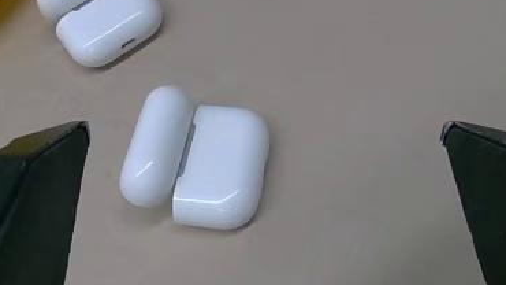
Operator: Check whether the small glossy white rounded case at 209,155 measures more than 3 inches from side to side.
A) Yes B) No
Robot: B)
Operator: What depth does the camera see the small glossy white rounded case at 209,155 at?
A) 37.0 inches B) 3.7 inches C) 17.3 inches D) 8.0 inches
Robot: D)
